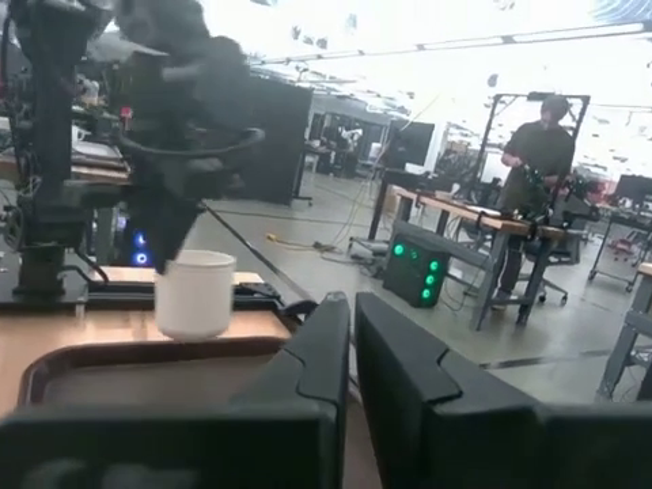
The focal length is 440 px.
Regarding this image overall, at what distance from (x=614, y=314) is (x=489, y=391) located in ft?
18.154

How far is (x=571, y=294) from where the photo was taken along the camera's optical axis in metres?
5.040

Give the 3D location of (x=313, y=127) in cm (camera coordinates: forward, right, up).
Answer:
(587.1, -17.6, 156.2)

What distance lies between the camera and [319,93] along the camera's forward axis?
583.8 centimetres

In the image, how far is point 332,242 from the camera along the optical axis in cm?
482.9

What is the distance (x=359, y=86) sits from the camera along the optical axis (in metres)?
5.774

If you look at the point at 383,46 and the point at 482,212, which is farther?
the point at 383,46

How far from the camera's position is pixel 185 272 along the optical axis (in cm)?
46.3

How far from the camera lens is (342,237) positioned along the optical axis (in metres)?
5.084

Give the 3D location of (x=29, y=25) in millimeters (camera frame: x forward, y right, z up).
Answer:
(522, -362, 267)

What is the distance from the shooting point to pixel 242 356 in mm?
616

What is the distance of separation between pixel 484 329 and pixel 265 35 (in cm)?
457.8

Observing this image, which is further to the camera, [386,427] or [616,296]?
[616,296]

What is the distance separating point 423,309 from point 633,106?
393.9 centimetres

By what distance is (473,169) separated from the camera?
14.001 feet

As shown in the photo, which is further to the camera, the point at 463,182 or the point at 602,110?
the point at 602,110

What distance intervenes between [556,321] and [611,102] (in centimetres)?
299.4
